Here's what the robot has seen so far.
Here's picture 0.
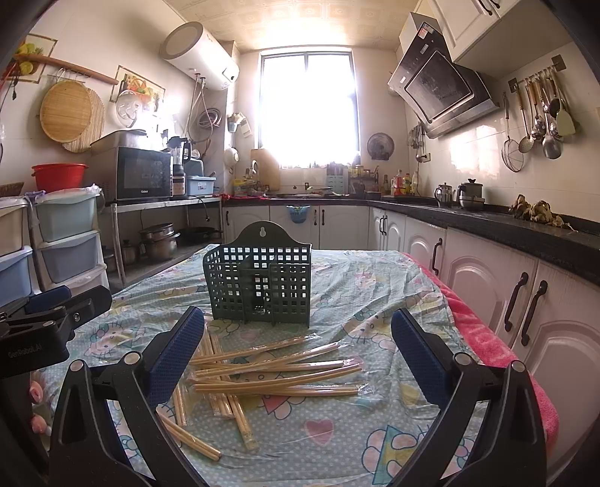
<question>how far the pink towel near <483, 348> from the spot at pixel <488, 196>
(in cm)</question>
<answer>115.8 cm.</answer>
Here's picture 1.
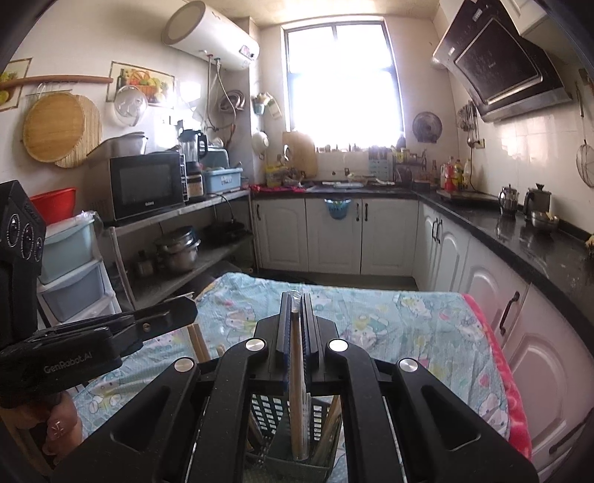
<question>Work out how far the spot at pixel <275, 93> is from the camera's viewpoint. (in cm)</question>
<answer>194.8 cm.</answer>
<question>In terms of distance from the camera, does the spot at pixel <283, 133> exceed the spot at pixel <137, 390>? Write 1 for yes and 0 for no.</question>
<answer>1</answer>
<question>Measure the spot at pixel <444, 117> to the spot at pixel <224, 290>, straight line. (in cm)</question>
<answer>222.1 cm.</answer>
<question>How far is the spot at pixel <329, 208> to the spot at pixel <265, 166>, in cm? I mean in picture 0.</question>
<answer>94.6 cm.</answer>
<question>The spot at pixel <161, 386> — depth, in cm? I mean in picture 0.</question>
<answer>6.0 cm.</answer>
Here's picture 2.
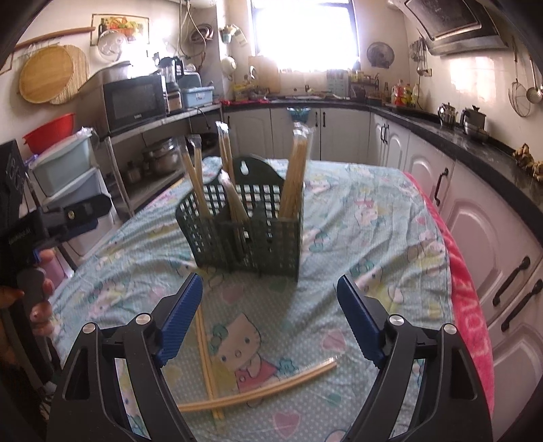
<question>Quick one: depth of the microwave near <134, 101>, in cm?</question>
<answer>74.9 cm.</answer>
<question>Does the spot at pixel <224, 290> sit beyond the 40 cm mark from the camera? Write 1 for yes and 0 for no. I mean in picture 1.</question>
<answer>1</answer>
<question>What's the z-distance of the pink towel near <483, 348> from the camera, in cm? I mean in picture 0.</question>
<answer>23.7 cm.</answer>
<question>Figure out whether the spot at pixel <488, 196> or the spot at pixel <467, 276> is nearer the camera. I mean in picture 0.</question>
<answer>The spot at pixel <467, 276>.</answer>
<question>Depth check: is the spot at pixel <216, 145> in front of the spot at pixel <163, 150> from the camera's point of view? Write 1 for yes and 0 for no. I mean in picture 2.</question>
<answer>0</answer>
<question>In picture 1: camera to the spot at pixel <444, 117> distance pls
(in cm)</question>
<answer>151.8 cm.</answer>
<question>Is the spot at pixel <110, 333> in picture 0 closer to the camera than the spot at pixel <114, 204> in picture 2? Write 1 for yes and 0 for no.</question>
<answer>1</answer>
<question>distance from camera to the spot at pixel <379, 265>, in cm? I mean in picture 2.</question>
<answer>29.2 cm.</answer>
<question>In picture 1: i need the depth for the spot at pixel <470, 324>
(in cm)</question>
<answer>38.0 cm.</answer>
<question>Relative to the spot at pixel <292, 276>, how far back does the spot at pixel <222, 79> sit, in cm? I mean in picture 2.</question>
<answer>137.7 cm.</answer>
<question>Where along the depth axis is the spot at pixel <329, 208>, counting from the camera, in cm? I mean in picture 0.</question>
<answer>183.7 cm.</answer>
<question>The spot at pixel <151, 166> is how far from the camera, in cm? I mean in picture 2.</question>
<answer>111.8 cm.</answer>
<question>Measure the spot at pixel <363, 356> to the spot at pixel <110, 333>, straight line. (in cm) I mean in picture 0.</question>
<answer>40.6 cm.</answer>
